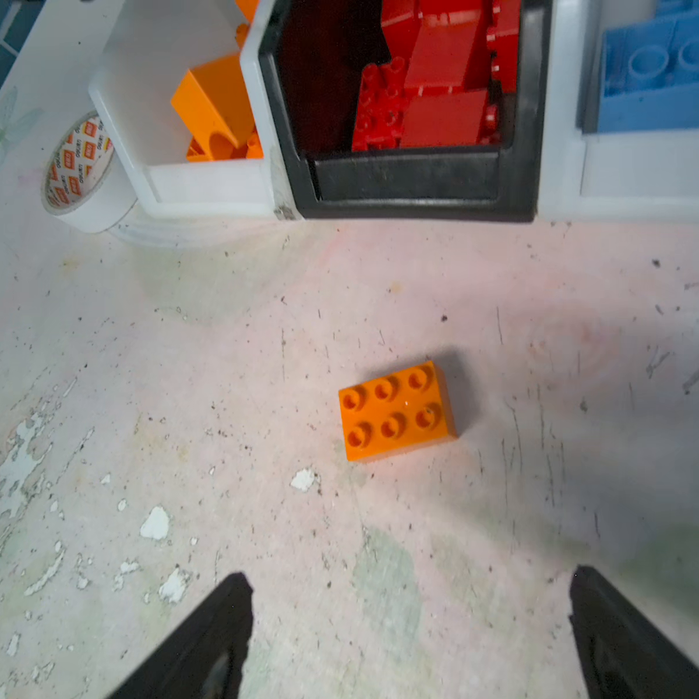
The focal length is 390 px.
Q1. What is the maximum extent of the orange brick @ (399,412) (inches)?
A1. It comes to about 2.0 inches.

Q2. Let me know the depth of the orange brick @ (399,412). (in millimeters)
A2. I'd say 173 millimeters.

